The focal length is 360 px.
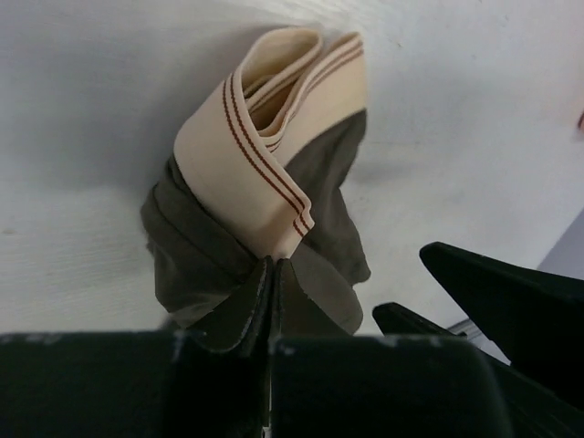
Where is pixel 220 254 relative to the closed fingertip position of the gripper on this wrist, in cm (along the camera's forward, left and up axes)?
(1.4, 2.6, 0.2)

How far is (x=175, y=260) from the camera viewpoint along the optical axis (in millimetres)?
169

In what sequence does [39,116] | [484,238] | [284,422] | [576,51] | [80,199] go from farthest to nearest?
1. [484,238]
2. [576,51]
3. [80,199]
4. [39,116]
5. [284,422]

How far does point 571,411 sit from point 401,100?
181mm

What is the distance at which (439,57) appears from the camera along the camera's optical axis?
22.4 centimetres

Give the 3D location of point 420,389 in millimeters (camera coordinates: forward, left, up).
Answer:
(30, -11, -14)

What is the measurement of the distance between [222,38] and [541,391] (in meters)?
0.176

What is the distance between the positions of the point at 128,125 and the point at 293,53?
0.078m

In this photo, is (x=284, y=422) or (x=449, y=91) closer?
(x=284, y=422)

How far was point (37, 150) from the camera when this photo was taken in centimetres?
13.6

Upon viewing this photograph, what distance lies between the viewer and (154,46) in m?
0.137

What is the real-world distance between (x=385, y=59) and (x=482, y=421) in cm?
20.8

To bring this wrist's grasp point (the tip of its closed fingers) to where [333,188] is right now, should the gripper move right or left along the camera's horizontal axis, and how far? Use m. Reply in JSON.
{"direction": "right", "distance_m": 0.032}

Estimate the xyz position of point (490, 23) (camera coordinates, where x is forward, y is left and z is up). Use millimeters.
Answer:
(231, -132, 129)

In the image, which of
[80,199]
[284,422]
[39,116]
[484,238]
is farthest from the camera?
[484,238]

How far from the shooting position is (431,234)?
357 mm

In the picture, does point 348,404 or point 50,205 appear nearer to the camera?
point 348,404

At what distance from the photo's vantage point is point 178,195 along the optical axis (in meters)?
0.155

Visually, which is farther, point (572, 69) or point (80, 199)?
point (572, 69)

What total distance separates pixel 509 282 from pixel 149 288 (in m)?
0.185

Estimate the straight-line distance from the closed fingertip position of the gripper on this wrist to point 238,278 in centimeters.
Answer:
2.5

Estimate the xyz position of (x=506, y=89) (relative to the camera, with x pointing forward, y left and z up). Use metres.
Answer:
(0.286, -0.176, 0.105)

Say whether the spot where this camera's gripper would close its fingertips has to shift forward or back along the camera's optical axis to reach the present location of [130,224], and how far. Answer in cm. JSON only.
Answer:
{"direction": "forward", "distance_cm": 2.5}

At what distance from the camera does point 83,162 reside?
14.7cm

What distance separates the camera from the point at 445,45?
22.1 cm

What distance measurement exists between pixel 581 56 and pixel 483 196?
0.482 ft

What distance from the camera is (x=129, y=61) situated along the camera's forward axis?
135 mm
